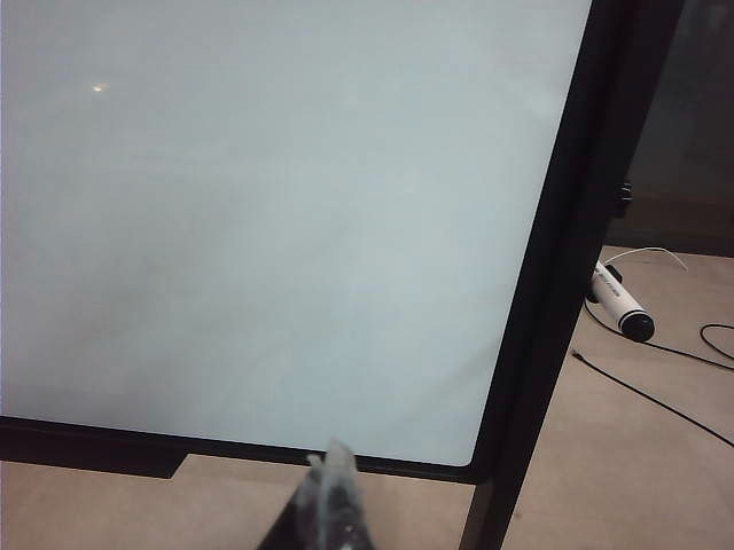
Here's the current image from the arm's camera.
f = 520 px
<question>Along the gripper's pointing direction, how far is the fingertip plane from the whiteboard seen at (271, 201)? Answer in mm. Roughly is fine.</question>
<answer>Roughly 213 millimetres.</answer>
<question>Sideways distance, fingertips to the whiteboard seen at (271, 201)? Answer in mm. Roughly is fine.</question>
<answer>About 54 millimetres left, I think.</answer>
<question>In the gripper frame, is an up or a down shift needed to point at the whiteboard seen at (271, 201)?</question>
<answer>It's down.</answer>
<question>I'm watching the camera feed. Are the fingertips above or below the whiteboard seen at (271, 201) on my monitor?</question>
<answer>In the image, the fingertips are below the whiteboard seen at (271, 201).</answer>
